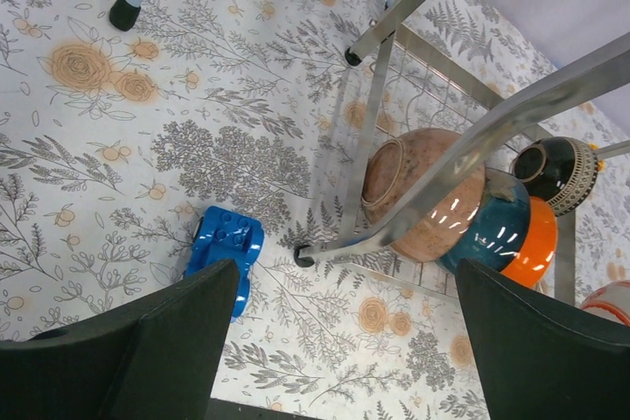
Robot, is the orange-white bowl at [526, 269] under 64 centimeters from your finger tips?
yes

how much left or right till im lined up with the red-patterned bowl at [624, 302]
23.6 centimeters to the right

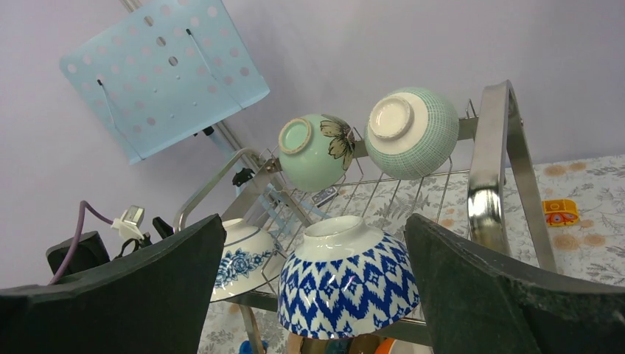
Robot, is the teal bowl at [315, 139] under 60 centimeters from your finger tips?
yes

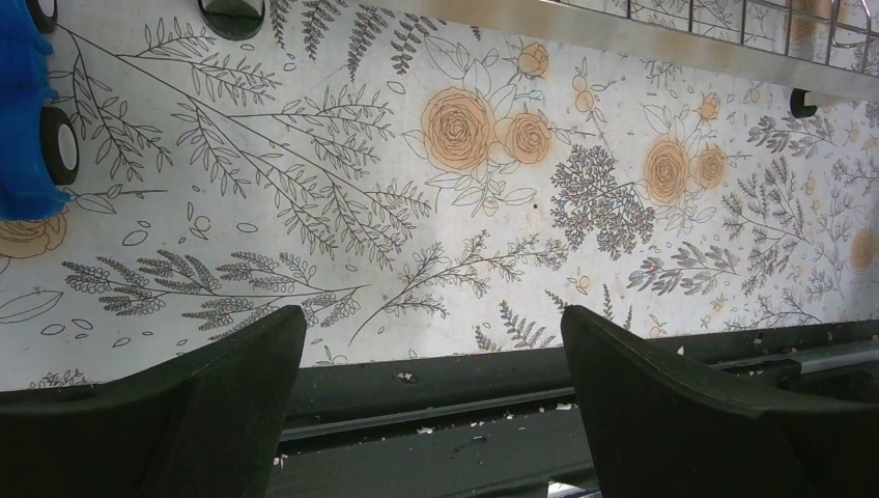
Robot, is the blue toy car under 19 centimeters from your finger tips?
yes

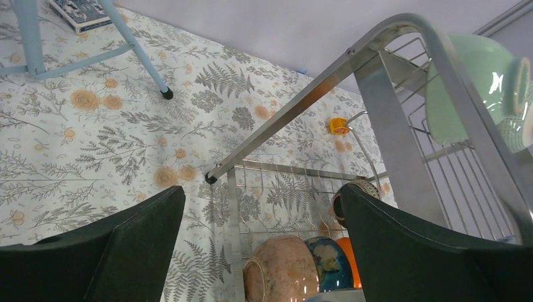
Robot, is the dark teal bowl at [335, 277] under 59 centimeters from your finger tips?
yes

